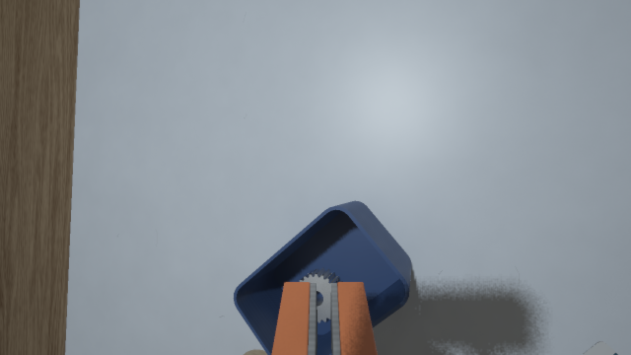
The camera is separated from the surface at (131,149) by 13 inches.
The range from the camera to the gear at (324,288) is 9 inches.
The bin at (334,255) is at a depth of 10 inches.
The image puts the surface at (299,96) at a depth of 11 inches.
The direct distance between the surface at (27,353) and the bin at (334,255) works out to 74 inches.
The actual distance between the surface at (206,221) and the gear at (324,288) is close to 5 inches.
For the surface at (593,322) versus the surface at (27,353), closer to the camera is the surface at (593,322).
